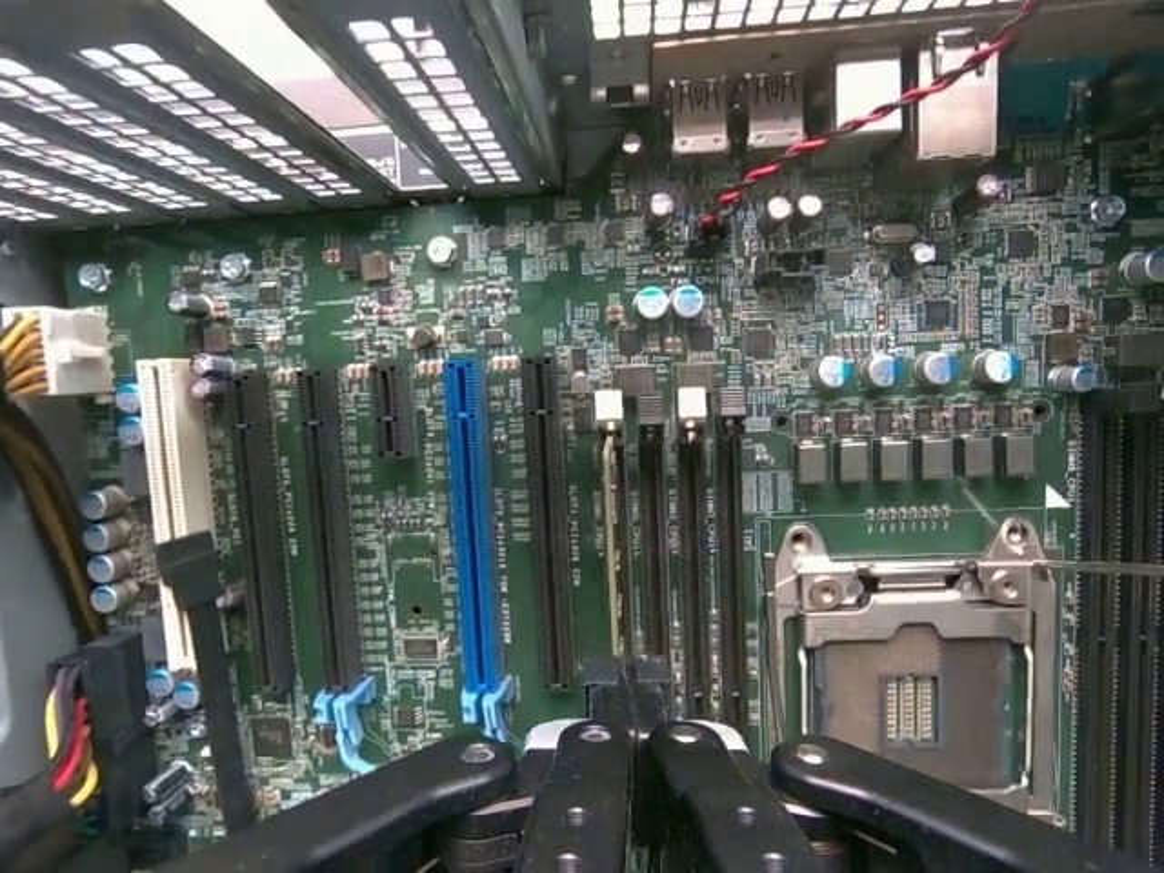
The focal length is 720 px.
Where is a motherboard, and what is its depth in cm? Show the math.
Position in the image: (495, 446)
Endpoints: (94, 497), (1080, 479)
Apparent size = sqrt((1080 - 94)**2 + (497 - 479)**2) = 986 px
True size ~ 26.7 cm
Depth = focal length * true size / apparent size = 720 * 26.7 / 986 = 19.5 cm
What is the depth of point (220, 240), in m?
0.20
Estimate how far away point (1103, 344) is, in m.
0.18
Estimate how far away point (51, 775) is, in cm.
16.2
